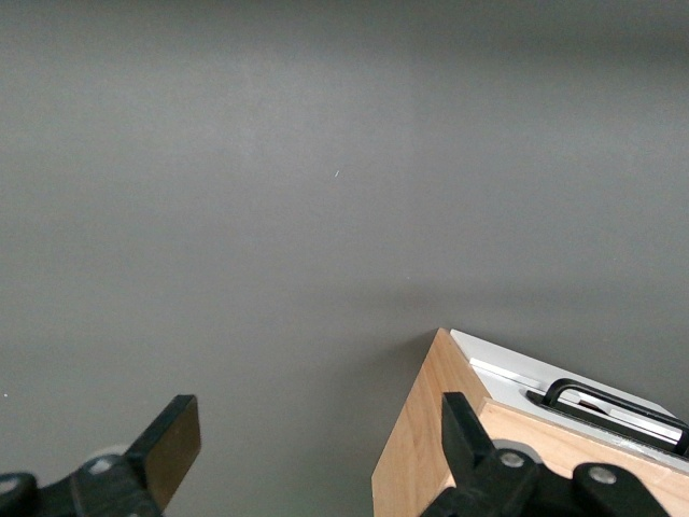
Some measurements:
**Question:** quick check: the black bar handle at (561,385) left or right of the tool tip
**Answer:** Right.

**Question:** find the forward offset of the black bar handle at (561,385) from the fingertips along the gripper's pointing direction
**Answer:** ~26.0 centimeters.

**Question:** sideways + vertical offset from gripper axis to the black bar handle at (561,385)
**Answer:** 23.1 centimeters right, 8.7 centimeters down.

